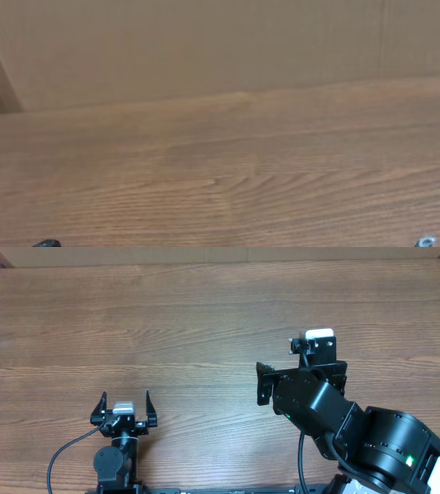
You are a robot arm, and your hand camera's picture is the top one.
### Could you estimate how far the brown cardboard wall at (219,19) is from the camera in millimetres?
About 582 mm.

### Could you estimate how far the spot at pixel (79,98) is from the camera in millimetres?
About 684 mm.

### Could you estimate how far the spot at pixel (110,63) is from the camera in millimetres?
About 644 mm.

